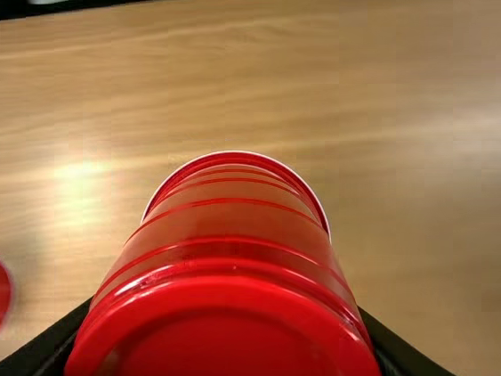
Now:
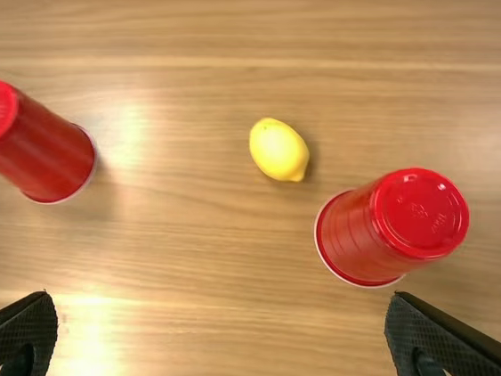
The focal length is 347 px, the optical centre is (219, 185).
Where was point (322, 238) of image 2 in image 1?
hidden
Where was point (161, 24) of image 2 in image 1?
[70, 128]
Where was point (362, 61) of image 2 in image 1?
[279, 140]
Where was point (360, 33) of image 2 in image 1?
[273, 111]
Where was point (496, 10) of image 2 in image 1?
[398, 71]
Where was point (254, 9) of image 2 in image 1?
[163, 99]
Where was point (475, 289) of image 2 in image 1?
out of view
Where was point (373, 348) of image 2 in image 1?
out of view
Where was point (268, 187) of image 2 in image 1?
hidden
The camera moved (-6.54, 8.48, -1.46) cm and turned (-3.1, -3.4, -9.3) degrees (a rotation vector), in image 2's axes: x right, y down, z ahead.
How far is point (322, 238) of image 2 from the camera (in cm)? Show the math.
Same point in image 1: hidden, so can't triangulate
Depth: about 32.4 cm
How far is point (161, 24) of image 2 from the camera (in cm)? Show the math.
Same point in image 1: (70, 128)
Lens distortion: small
With the camera's turn undone = (70, 128) rotated by (3.1, 3.4, 9.3) degrees = (105, 89)
Parallax in y = 89 - 24 = 65 px
Pixels from centre = 89 - 185 = -96 px
Depth = (focal length * move down - pixels from centre * move ahead) / parallax = (347 * 8.48 - (-96) * (-1.46)) / 65 = (2942.56 - 140.16) / 65 = 2802.4 / 65 = 43.1 cm
